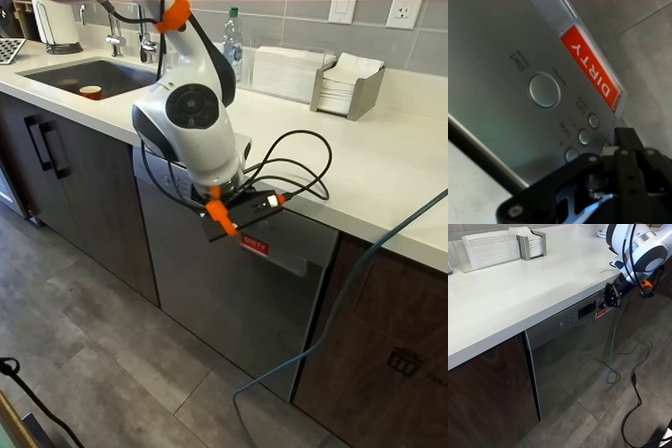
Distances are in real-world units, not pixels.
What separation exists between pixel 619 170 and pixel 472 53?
0.293 ft

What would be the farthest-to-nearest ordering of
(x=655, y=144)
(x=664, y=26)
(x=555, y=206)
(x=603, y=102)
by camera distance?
(x=655, y=144) > (x=664, y=26) > (x=603, y=102) > (x=555, y=206)

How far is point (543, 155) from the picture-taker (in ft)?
0.424

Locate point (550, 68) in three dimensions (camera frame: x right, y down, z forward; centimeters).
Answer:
(-0.6, -2.7, 14.6)

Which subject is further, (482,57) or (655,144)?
(655,144)

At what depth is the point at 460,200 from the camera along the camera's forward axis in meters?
0.101

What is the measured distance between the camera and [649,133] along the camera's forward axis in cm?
98.2

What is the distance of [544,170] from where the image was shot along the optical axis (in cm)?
12.8

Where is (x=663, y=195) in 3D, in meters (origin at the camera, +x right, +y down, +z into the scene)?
(0.044, 0.035, 0.092)

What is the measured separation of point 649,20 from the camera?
692 mm

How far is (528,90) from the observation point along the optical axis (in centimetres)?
13.2

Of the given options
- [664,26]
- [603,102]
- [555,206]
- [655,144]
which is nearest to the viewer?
[555,206]

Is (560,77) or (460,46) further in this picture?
(560,77)

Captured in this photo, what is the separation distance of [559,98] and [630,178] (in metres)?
0.069

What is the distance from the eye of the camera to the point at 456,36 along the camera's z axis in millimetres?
114

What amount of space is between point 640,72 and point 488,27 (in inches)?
30.22

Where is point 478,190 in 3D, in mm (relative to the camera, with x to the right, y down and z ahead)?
(-36, 35, 106)

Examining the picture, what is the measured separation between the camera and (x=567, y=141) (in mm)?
141

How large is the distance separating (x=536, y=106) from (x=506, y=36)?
42 millimetres

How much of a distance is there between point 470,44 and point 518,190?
0.076 metres

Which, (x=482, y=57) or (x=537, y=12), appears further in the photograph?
(x=537, y=12)

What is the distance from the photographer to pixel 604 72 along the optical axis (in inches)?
8.08

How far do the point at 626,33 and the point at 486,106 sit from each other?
722 mm
